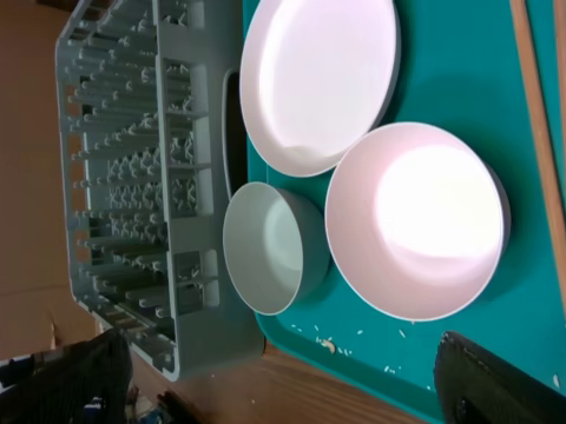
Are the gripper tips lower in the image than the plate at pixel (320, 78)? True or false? true
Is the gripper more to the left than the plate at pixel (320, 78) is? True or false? true
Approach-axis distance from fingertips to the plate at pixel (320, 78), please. around 0.280 m
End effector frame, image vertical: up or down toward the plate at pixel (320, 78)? up
